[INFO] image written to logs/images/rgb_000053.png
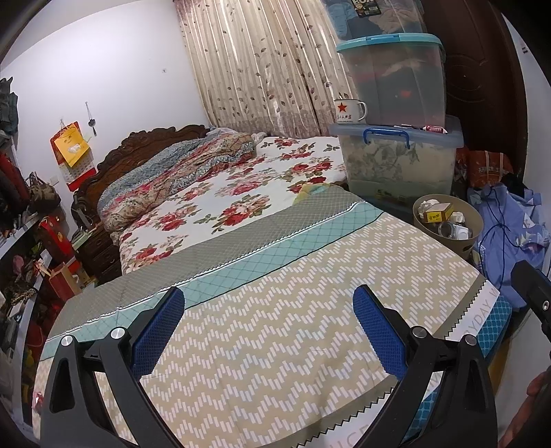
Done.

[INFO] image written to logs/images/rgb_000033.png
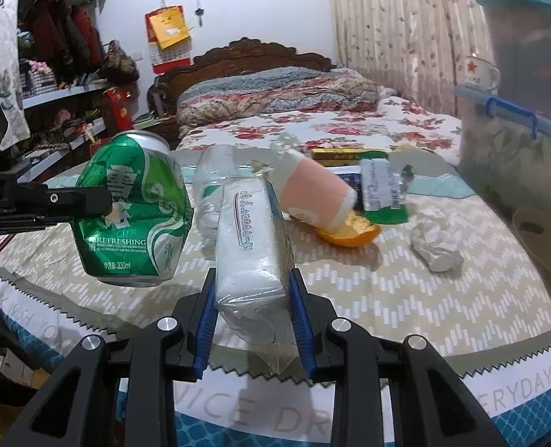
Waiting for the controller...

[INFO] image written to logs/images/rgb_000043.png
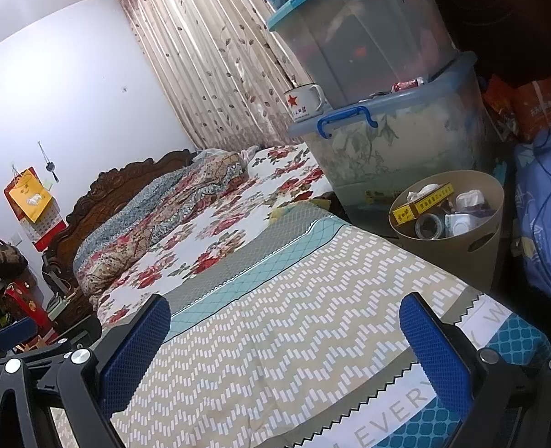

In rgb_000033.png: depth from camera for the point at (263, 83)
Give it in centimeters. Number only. 184.0
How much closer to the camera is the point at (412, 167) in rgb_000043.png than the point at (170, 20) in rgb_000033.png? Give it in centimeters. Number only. 105.6
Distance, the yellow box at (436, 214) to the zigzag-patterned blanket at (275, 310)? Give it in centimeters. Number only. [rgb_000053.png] 38.4
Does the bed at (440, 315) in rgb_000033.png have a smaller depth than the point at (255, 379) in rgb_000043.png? Yes
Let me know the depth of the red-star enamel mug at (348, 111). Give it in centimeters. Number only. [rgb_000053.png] 56.8
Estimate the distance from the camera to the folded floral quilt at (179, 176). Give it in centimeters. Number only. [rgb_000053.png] 140.6
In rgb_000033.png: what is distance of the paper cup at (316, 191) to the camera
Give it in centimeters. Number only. 23.4
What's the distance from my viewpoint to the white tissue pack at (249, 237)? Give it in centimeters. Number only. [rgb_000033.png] 12.2
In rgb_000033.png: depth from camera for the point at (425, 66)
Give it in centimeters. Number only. 115.1
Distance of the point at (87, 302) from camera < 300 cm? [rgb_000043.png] Yes
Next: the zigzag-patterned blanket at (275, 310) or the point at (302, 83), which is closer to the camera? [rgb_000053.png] zigzag-patterned blanket at (275, 310)
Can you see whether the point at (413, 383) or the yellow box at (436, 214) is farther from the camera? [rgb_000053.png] yellow box at (436, 214)
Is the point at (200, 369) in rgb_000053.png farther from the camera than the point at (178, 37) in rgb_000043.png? No
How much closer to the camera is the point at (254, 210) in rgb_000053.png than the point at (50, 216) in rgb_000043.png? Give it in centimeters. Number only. 101.7
